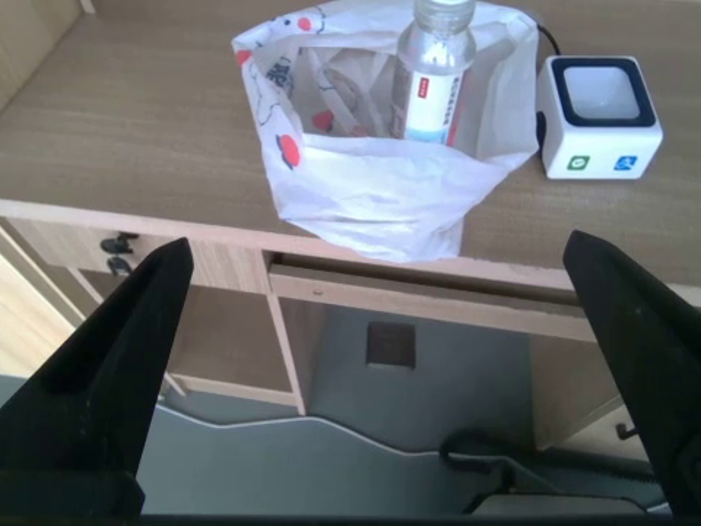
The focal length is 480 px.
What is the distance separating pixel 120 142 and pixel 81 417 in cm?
50.2

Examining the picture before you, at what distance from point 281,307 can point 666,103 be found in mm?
532

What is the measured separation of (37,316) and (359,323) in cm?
71.0

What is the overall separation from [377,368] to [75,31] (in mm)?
882

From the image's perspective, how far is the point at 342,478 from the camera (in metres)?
1.015

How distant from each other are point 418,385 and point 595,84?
799 mm

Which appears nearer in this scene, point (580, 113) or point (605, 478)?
point (580, 113)

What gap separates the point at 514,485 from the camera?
39.70 inches

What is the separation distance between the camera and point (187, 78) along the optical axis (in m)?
0.570

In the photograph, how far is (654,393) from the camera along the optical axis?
0.094 m

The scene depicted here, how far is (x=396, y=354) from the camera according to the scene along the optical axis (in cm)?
114.9

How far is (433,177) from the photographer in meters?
0.383

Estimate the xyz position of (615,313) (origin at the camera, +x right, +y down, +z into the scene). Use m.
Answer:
(0.059, 0.011, 0.107)

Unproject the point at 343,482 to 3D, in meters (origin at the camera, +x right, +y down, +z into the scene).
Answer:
(-0.015, 0.473, 1.011)

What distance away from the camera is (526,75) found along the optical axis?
458 mm

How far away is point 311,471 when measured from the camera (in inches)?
40.21

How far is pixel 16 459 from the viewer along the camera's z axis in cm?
6.8

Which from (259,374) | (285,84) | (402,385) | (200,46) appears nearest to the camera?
(285,84)

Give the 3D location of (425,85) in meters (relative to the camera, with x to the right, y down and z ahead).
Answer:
(0.054, -0.128, 0.348)

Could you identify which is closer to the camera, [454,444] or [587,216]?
[587,216]

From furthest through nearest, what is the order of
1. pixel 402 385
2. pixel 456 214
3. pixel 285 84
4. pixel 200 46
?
pixel 402 385
pixel 200 46
pixel 285 84
pixel 456 214

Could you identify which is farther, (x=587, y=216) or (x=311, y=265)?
(x=311, y=265)

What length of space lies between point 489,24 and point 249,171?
29.0 cm
